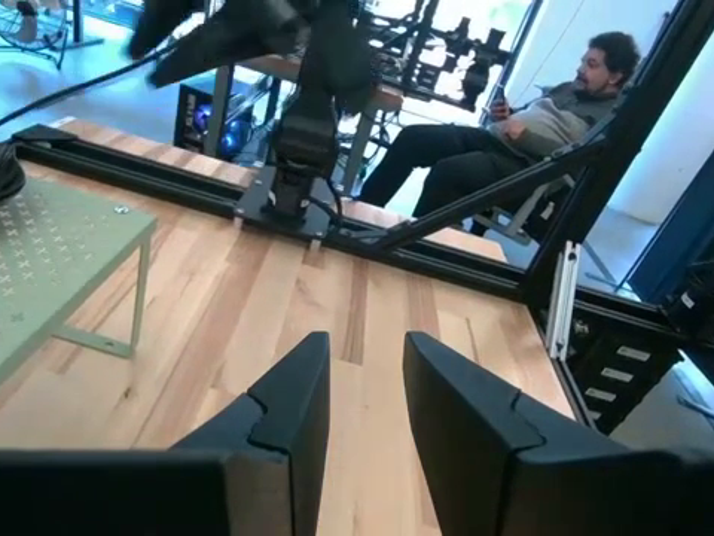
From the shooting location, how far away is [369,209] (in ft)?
2.588

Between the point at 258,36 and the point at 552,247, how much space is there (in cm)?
50.1

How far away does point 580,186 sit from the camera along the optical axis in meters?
0.597

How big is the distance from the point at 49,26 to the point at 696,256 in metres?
4.632

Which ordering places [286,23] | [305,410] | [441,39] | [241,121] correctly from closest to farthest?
[305,410]
[286,23]
[441,39]
[241,121]

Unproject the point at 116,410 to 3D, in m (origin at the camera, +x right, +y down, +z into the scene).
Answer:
(-0.182, 0.108, 0.352)

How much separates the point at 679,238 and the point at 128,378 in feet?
9.802

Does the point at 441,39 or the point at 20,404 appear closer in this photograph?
the point at 20,404

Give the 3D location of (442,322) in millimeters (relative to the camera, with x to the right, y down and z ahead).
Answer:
(102, 66, 591)

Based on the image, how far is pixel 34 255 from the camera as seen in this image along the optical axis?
0.871 ft

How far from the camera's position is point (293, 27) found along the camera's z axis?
0.263 m

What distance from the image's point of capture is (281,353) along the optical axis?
1.507 feet

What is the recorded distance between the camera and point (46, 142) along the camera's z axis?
25.15 inches

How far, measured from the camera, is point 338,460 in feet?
1.240

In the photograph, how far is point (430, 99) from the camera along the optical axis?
2.223m

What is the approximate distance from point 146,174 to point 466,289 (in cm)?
47.1

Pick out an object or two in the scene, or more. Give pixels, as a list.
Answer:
- seated person [577,103]

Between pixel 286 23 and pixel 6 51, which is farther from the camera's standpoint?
pixel 6 51
